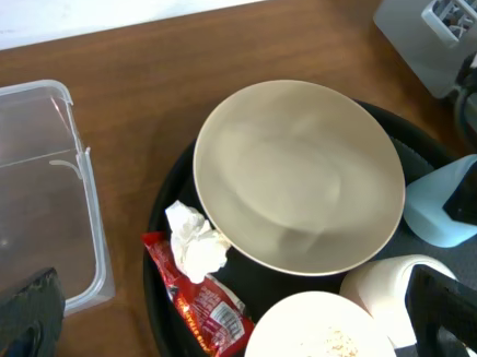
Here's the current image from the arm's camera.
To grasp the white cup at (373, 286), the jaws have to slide right.
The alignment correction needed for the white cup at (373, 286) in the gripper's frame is 11.0 cm right and 14.4 cm down.
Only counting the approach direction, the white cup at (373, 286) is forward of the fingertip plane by 14.1 cm.
